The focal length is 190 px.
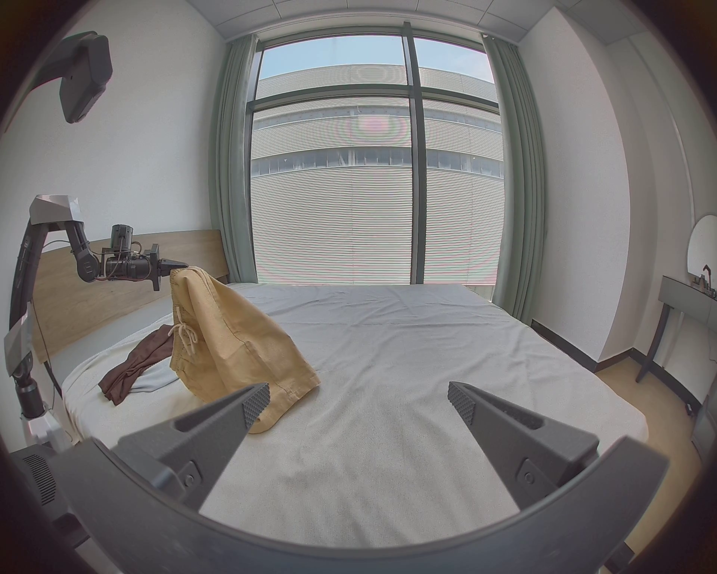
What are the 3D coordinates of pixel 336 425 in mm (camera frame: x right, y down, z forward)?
(-47, 296, 359)

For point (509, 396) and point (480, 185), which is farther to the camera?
point (480, 185)

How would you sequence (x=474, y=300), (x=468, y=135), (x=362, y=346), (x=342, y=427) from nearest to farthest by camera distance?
(x=342, y=427)
(x=362, y=346)
(x=474, y=300)
(x=468, y=135)

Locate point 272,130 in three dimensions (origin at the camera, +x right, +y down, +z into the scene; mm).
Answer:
(-754, -1367, 1317)

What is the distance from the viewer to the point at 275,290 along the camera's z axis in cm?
135.0

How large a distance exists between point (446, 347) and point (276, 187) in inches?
65.52

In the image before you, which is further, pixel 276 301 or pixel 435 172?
pixel 435 172

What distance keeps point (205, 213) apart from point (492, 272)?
2474mm

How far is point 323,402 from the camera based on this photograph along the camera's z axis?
1.389 ft

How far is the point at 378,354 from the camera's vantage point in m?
0.61

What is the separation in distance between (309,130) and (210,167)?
89.9cm

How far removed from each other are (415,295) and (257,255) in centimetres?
133.7

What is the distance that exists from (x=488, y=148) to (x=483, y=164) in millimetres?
177

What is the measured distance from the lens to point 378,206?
4.845 feet

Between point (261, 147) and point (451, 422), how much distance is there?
2.10 meters

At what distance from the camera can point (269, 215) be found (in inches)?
58.99

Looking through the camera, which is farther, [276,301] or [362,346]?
[276,301]

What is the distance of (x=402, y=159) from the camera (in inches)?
54.25

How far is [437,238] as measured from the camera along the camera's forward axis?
1.42m

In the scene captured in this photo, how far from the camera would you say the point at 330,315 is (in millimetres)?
920

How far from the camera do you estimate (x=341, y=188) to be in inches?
56.81

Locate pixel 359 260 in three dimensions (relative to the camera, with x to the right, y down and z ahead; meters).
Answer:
(0.013, -0.218, 1.583)

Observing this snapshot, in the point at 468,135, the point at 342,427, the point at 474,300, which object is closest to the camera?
the point at 342,427
